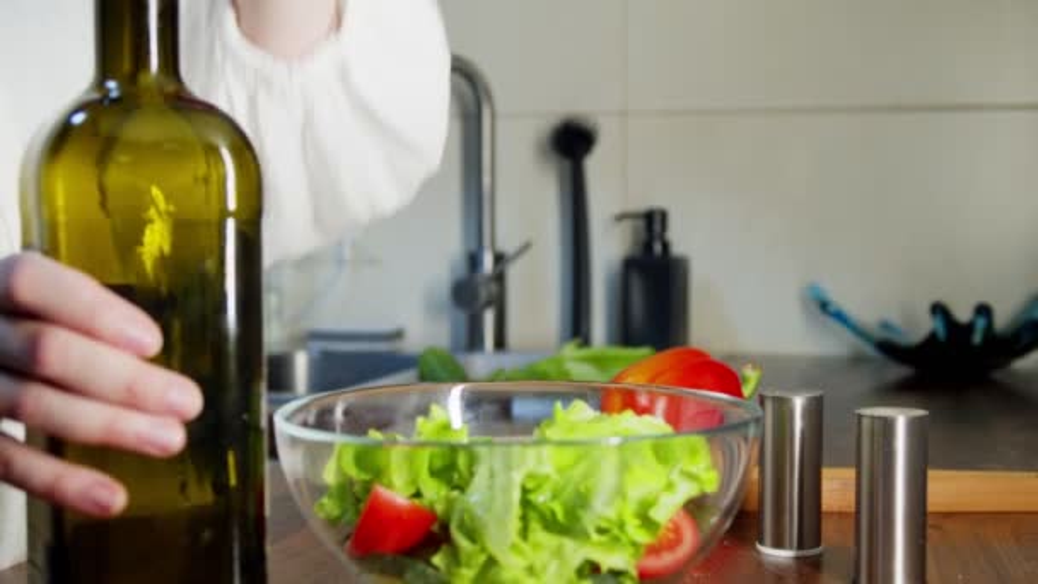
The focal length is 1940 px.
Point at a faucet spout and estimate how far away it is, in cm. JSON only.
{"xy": [485, 205], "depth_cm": 215.7}
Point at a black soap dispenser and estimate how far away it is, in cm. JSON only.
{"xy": [654, 287], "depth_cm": 207.6}
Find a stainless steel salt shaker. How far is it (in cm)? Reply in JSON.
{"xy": [791, 473], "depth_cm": 112.2}
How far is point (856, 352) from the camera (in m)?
2.121
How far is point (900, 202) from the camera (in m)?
2.101
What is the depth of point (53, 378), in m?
0.889
